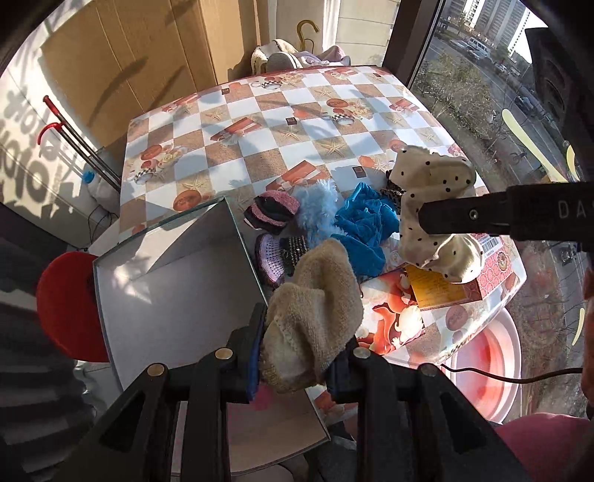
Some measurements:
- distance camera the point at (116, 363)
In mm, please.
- 181 millimeters
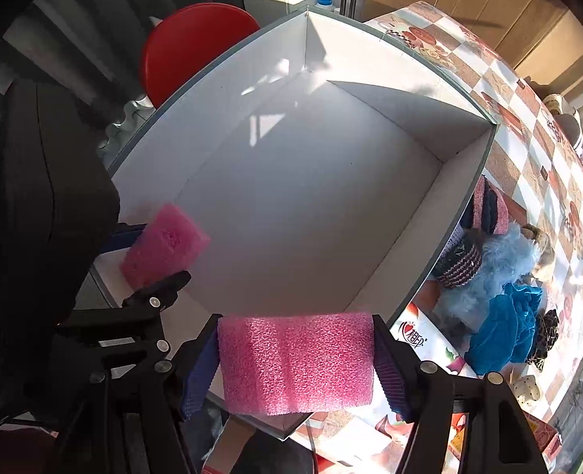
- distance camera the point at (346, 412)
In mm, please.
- 193 millimeters
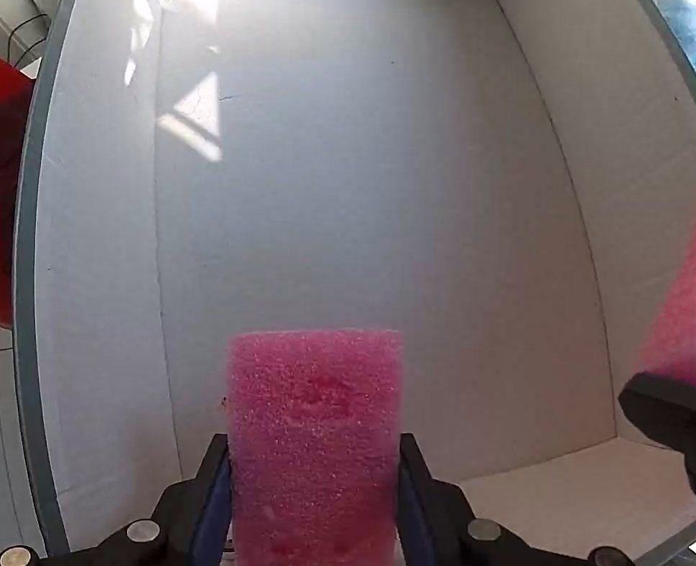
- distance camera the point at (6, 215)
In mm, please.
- 399 millimeters
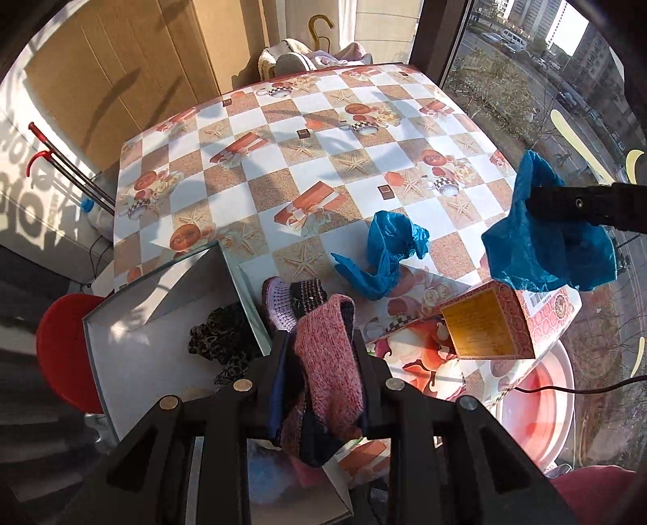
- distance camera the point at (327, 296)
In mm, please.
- 297 millimeters
